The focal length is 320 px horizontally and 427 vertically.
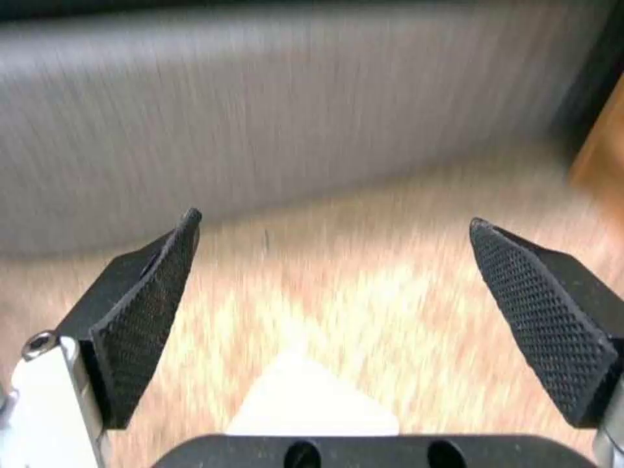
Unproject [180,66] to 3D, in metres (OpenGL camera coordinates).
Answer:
(-0.117, 0.111, -0.278)

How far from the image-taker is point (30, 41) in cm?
24.4

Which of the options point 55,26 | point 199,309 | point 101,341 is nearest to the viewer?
point 101,341

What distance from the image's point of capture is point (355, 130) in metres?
0.373

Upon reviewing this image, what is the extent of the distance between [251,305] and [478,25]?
35.2cm

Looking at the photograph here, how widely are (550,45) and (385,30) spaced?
0.232 metres

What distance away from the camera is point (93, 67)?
26.1 centimetres

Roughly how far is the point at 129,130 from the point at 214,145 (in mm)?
78

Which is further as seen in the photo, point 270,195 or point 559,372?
point 270,195

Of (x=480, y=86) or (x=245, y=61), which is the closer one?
(x=245, y=61)

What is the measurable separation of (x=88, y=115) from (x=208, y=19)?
0.412ft

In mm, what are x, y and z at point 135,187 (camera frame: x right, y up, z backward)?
(-184, 37, -327)

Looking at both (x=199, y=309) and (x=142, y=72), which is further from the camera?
(x=199, y=309)

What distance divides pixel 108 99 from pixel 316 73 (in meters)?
0.191

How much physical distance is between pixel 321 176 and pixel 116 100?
0.725 feet

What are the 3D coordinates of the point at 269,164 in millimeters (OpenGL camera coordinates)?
(-49, 59, -357)

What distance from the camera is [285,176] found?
37.5 cm

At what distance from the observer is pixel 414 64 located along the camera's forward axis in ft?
1.151

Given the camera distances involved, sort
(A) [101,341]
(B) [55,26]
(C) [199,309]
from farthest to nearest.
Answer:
(C) [199,309]
(B) [55,26]
(A) [101,341]

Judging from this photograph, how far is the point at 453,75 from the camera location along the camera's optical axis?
0.376m

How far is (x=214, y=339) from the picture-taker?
364 millimetres

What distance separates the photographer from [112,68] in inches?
10.43

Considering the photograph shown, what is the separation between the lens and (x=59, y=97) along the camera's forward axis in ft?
0.875
